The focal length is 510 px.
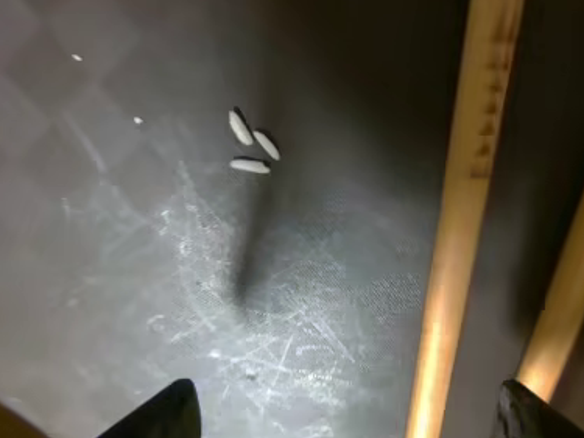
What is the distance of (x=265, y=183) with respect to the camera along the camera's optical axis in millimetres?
98

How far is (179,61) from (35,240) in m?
0.050

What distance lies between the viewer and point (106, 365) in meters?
0.122

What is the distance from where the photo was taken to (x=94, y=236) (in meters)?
0.108

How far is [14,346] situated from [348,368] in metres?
0.078

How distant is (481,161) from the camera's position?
0.294 ft

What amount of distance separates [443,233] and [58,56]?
3.03 inches

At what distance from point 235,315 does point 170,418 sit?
3.4cm

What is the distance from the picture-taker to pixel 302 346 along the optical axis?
0.113 metres

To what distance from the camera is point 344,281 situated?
4.13 inches

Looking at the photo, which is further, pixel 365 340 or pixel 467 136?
pixel 365 340

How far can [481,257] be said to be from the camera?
0.099 m

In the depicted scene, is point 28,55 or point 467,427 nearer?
point 28,55

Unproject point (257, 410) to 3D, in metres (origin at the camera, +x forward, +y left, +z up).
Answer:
(0.122, 0.008, -0.047)

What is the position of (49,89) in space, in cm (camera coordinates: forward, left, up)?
(9.7, 4.4, 2.3)

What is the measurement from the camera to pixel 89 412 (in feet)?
0.424

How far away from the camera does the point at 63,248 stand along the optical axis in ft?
0.362

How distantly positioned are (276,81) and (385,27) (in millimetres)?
21

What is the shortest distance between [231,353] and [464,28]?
0.082 m

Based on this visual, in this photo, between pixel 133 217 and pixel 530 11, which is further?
pixel 133 217

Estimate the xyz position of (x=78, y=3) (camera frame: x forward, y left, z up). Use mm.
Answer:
(90, 35, 36)
